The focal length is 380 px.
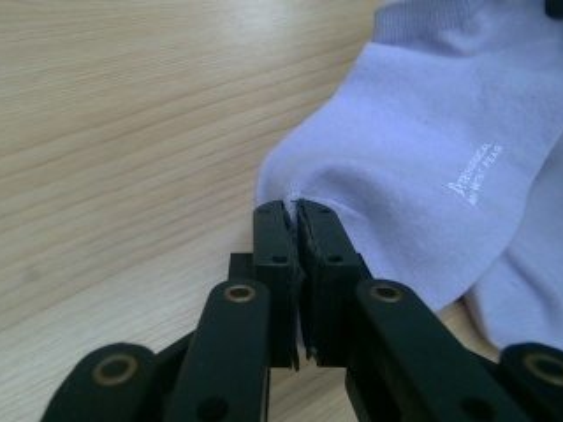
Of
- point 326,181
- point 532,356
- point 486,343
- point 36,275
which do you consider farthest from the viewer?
point 486,343

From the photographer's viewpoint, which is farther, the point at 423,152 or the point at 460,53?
the point at 460,53

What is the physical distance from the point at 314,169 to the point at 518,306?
0.422 ft

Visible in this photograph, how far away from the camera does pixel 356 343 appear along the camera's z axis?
0.07 m

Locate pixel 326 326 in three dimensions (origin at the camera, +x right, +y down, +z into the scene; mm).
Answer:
(9, 23, 77)

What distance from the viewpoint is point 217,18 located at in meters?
0.23

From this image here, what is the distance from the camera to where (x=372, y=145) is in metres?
0.12

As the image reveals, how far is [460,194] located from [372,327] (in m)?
0.06

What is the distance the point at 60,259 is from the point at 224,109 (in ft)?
0.35

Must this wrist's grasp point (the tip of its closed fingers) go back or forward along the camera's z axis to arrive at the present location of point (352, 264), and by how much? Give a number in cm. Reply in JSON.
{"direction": "back", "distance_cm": 3.9}

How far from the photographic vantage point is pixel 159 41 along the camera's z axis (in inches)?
8.30

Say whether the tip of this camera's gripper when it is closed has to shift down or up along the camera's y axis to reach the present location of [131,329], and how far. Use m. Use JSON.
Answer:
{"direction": "down", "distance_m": 0.038}

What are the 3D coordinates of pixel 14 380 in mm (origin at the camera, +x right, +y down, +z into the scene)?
(-94, 60, 126)

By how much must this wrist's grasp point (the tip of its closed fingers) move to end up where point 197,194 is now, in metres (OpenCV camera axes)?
(-0.039, -0.015, 0.058)

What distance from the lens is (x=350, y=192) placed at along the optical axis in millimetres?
103

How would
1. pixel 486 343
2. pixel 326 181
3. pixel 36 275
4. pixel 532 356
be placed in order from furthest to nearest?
1. pixel 486 343
2. pixel 36 275
3. pixel 326 181
4. pixel 532 356

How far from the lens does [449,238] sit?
0.335 feet

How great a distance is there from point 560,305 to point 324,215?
142 millimetres

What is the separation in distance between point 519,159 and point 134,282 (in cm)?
14.2

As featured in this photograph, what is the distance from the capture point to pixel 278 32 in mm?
233

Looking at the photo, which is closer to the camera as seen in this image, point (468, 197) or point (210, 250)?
point (468, 197)

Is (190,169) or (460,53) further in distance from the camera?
(190,169)

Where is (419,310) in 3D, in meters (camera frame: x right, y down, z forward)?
(0.023, 0.017, 0.066)

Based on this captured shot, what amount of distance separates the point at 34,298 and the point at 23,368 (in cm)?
2.5

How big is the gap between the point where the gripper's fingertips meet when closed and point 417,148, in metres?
0.05

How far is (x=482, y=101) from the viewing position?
13.7 centimetres

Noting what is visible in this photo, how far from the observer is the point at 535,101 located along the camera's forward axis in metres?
0.13
